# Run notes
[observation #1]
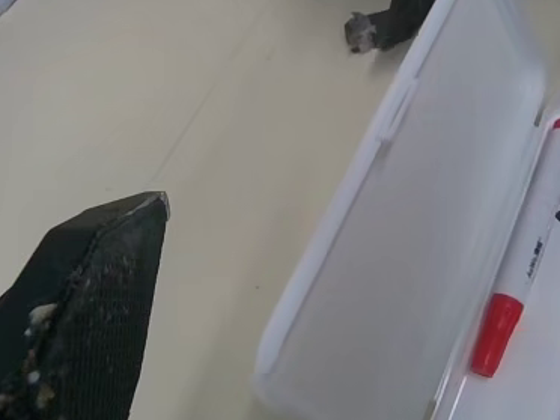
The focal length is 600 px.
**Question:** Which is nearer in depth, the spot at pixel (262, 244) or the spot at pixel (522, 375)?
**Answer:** The spot at pixel (522, 375)

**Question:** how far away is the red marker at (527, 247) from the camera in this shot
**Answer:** 24.7 cm

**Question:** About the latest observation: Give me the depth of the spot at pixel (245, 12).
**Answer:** 37.7 cm

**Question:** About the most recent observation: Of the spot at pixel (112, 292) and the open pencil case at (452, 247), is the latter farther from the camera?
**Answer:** Yes

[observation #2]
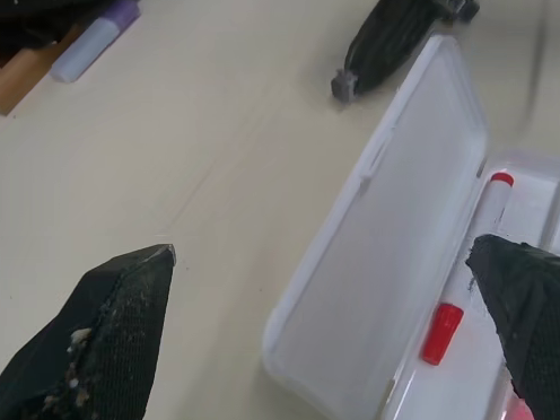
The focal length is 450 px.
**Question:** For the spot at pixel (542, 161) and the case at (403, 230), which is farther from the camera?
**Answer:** The spot at pixel (542, 161)

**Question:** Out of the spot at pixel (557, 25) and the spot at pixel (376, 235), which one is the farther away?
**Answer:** The spot at pixel (557, 25)

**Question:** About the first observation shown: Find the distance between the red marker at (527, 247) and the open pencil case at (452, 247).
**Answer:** 3.3 cm

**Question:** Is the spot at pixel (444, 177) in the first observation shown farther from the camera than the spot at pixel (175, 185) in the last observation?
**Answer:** No

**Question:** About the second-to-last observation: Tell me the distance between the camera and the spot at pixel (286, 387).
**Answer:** 18.3 cm

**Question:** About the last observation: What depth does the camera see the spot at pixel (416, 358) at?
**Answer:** 23.2 cm

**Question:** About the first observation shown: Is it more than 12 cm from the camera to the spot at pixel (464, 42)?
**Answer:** Yes

